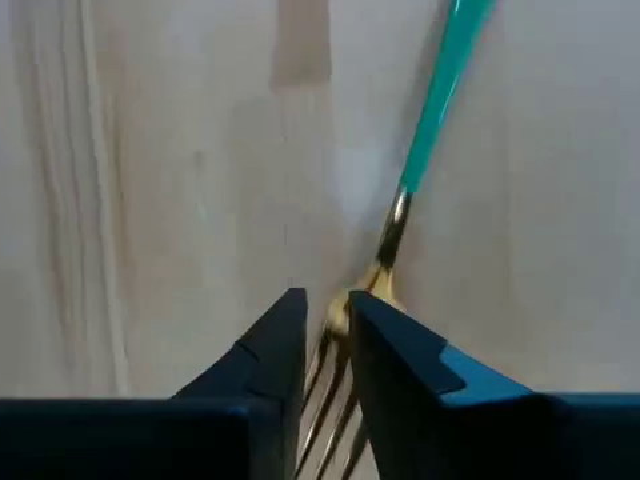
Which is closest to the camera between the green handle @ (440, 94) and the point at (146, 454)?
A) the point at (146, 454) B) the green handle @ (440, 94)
A
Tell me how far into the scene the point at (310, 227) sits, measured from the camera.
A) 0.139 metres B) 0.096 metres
A
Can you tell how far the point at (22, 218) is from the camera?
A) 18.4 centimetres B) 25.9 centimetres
A
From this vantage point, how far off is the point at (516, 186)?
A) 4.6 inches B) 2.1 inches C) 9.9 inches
A
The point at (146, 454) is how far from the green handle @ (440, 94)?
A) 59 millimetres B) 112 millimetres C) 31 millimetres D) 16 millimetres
B
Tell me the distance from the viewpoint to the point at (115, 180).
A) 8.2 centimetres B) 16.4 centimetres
B
